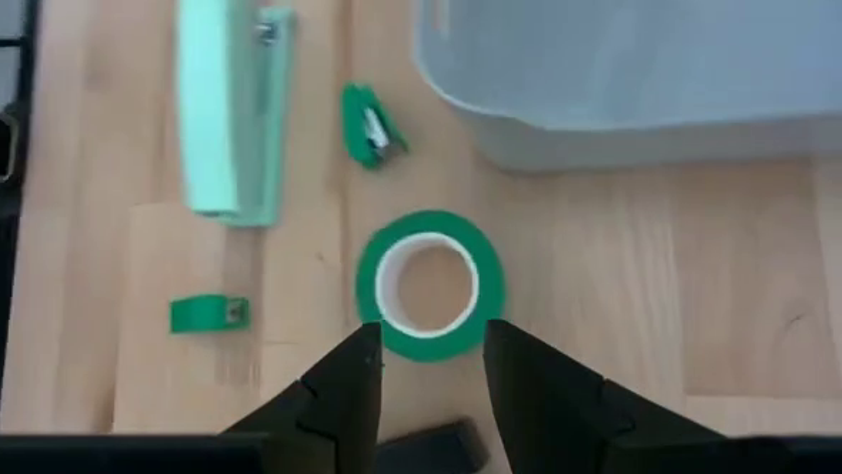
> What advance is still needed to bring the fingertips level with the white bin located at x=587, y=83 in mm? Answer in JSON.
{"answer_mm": 117}
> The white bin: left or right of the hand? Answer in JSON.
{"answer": "right"}
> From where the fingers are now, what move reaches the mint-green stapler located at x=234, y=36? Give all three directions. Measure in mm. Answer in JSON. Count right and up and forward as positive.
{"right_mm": -79, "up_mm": 77, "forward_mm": 131}
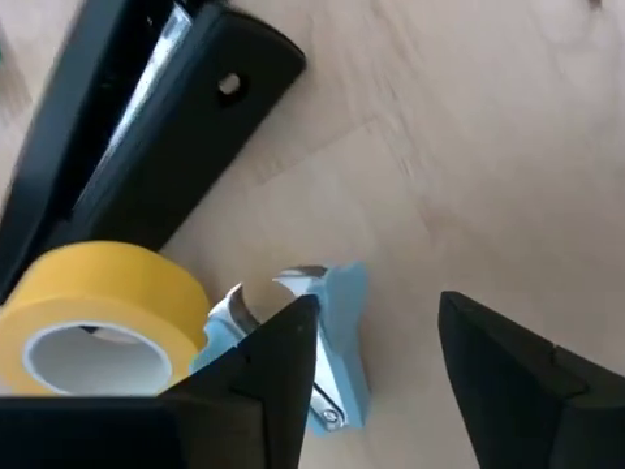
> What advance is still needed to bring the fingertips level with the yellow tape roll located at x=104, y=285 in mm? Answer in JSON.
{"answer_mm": 9}
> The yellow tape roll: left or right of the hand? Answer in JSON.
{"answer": "left"}
